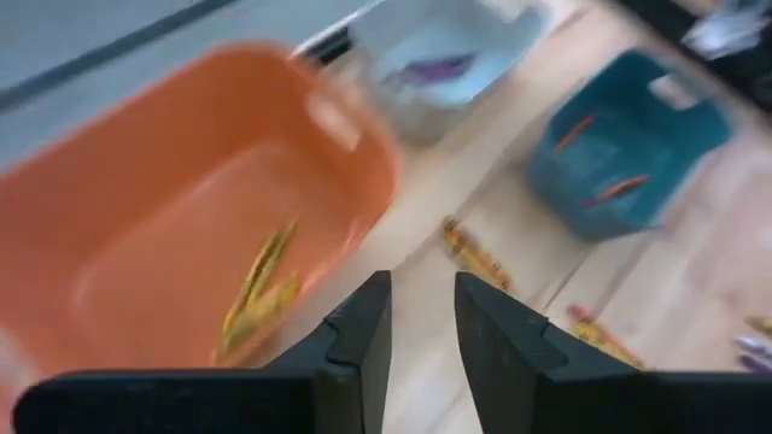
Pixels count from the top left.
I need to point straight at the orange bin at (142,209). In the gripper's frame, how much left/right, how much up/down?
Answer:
22.9cm left, 5.2cm down
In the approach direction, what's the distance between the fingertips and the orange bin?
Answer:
About 22.9cm
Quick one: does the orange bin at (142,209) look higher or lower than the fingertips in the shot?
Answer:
Higher
